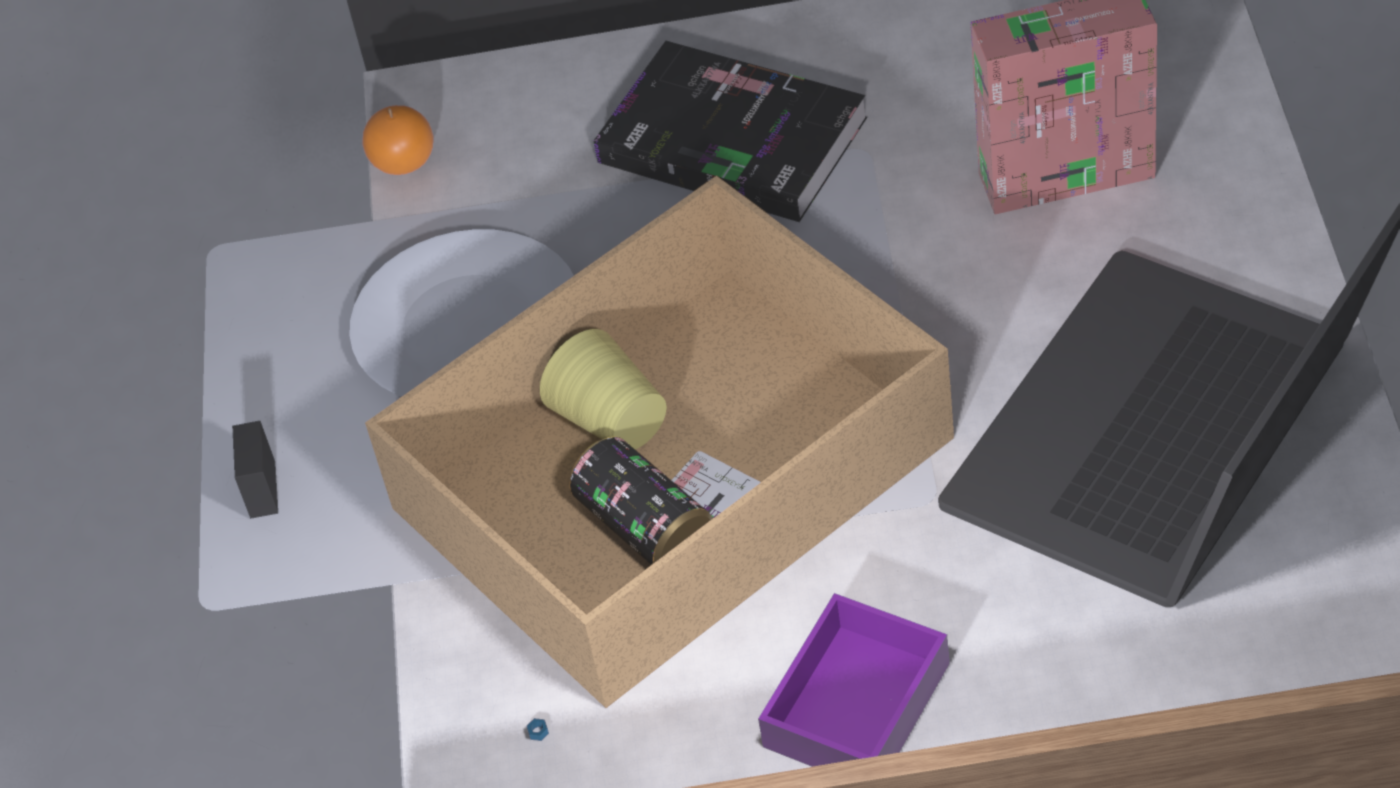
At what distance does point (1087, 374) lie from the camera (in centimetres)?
250.6

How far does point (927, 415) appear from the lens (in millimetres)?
2439

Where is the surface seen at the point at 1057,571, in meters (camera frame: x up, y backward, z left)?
(-0.149, -2.387, -0.301)

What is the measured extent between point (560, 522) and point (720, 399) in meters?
0.190

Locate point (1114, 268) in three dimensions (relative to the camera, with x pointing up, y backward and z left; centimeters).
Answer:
(11.4, -258.3, -37.7)

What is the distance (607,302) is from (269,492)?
1.130 feet

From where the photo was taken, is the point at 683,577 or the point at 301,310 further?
the point at 301,310

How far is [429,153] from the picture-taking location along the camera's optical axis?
9.077 ft

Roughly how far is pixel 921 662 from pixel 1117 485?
24.0 cm

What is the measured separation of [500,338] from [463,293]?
0.672 ft

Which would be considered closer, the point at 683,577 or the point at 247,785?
the point at 683,577

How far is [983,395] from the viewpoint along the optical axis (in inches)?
99.21

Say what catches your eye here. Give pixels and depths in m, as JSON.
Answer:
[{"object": "laptop", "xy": [1150, 421], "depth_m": 2.463}, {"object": "box", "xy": [255, 469], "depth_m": 2.481}]

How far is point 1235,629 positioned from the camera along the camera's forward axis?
232.9 centimetres

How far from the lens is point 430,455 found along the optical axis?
2497 mm

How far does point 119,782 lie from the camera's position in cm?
345.2

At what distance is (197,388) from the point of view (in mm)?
3855

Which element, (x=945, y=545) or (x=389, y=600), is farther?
(x=389, y=600)
